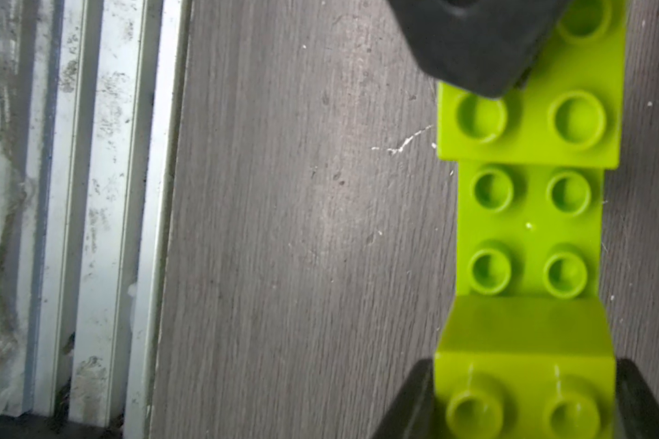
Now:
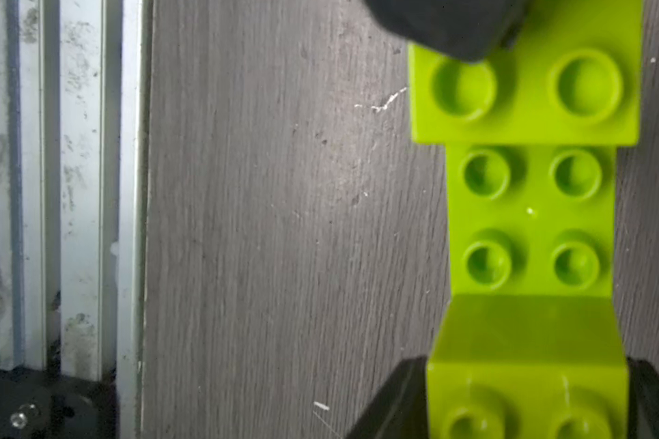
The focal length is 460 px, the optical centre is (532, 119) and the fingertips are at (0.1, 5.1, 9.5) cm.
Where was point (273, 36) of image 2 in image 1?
[297, 84]
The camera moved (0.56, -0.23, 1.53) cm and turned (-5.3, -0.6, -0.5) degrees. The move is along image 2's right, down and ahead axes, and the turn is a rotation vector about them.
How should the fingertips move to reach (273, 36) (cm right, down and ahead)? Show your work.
Same point in image 1: (297, 84)
Lens distortion: small
Corrected for the turn = (297, 84) rotated by (5.3, 0.6, 0.5) degrees = (301, 39)
Shift in x = 301 - 273 = 28 px
Pixels from centre = 301 - 532 = -231 px
Depth = (focal length * move right - pixels from centre * move ahead) / shift = (460 * 0.56 - (-231) * 1.53) / 28 = (257.6 - (-353.43)) / 28 = 611.03 / 28 = 21.8 cm
Right of the camera ≈ -12.3 cm
Down from the camera ≈ -3.7 cm
From the fingertips = (right, down, depth) - fingertips = (-12.3, -3.7, 21.8) - (0.1, 5.1, 9.5) = (-12.4, -8.8, 12.3) cm
Between the fingers? no
